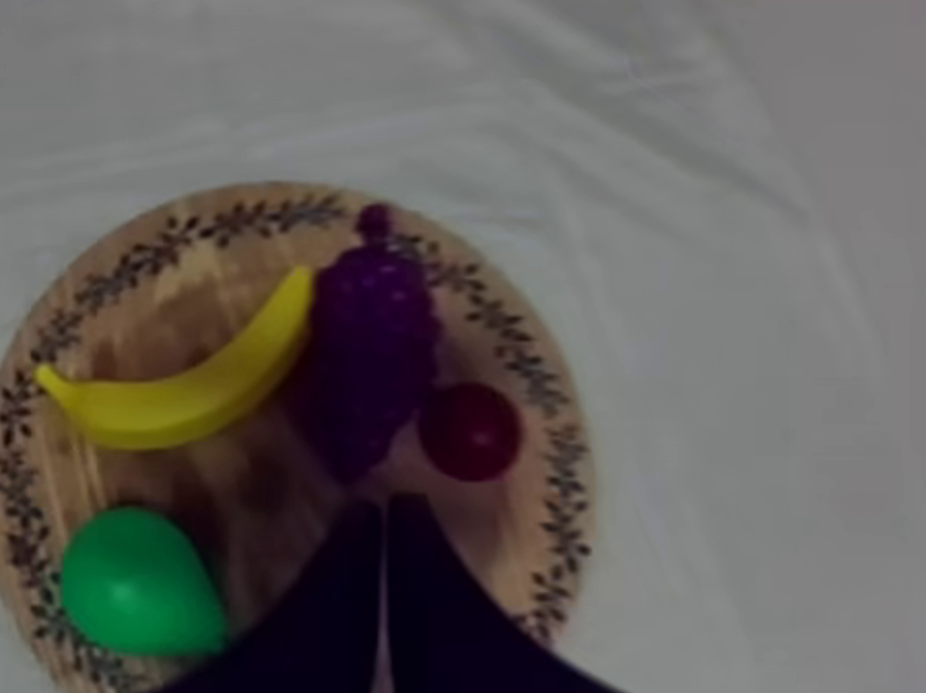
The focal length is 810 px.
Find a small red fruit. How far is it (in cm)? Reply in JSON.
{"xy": [469, 421], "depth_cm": 36.7}
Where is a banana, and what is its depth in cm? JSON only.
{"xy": [137, 415], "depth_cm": 34.7}
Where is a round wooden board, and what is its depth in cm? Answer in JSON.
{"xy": [159, 291], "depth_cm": 39.2}
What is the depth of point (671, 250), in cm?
45.9
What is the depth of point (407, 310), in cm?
36.7
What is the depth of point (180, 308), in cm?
39.3
